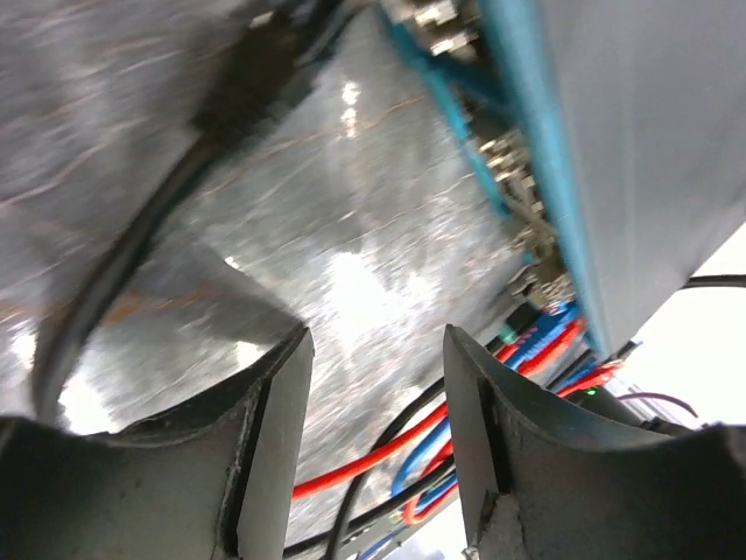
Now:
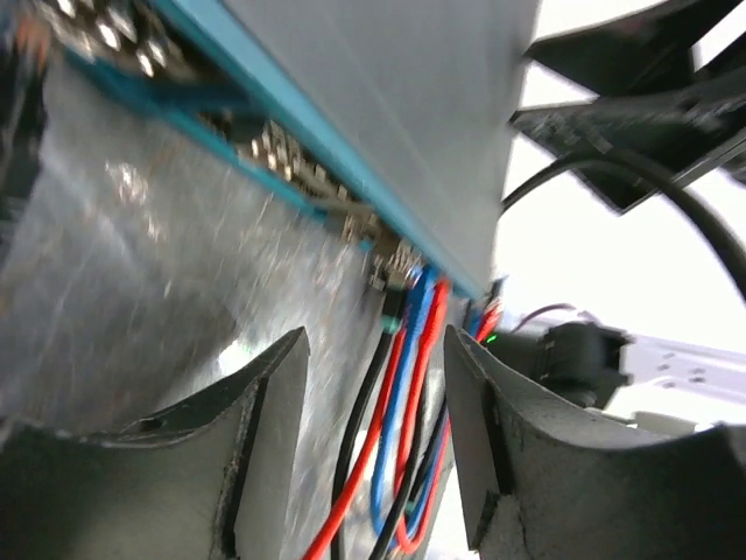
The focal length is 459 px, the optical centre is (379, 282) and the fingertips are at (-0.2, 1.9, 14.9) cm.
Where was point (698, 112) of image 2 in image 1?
out of view
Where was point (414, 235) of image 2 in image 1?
[580, 275]
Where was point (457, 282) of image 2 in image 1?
[592, 332]
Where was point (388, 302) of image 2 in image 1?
[517, 314]
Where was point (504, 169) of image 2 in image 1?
[711, 251]
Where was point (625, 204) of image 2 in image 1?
out of view
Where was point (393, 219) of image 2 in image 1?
[569, 253]
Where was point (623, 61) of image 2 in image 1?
out of view
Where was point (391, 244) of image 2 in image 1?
[553, 271]
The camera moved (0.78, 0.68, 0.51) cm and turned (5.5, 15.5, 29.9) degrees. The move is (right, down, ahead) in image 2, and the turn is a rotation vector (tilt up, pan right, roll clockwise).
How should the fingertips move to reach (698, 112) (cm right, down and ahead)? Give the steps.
In image 1: out of view, so can't triangulate
Depth by eye ≈ 20.4 cm
Right of the camera ≈ 14.4 cm
Down from the camera ≈ -7.7 cm
From the fingertips = (right, down, depth) - fingertips = (14.4, -7.7, 20.4) - (-0.2, 1.9, 14.9) = (14.6, -9.6, 5.5) cm
If I closed now, would that point be between the fingertips? no
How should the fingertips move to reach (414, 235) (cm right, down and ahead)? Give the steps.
In image 1: (580, 275)
Lens distortion: small
Corrected for the turn = (580, 275) rotated by (-5.5, -15.5, -29.9) degrees = (433, 255)
Shift in y = 255 - 235 = 20 px
Pixels from centre = 255 - 282 = -27 px
Depth = (focal length * move down - pixels from centre * move ahead) / shift = (459 * 0.68 - (-27) * 0.51) / 20 = (312.12 - (-13.77)) / 20 = 325.89 / 20 = 16.3 cm
Right of the camera = (x - centre x) * depth / focal length = (414 - 379) * 16.3 / 459 = 1.2 cm
Down from the camera = (y - centre y) * depth / focal length = (235 - 282) * 16.3 / 459 = -1.7 cm
From the fingertips = (right, down, depth) - fingertips = (1.2, -1.7, 16.3) - (-0.2, 1.9, 14.9) = (1.4, -3.6, 1.4) cm
If I closed now, would that point be between the fingertips? no
